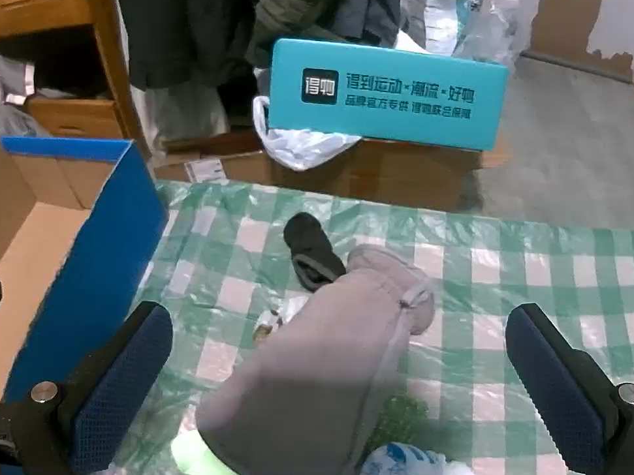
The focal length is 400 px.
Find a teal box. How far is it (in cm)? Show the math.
Position in the image: (390, 99)
Edges: (381, 139), (391, 49)
Size in pixels = √((391 − 381)² + (139 − 49)²) = 91 px
True size ≈ 13.3 cm
Depth = focal length × true size ÷ size in pixels = 400 × 13.3 ÷ 91 = 58.5 cm
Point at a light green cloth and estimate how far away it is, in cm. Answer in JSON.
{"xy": [200, 458], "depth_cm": 24.2}
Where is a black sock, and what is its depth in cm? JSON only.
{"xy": [311, 252], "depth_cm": 34.4}
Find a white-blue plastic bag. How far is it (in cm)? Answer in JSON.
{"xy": [409, 474], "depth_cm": 21.4}
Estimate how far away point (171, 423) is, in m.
0.264
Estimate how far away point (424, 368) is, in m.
0.325
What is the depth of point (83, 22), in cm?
66.7
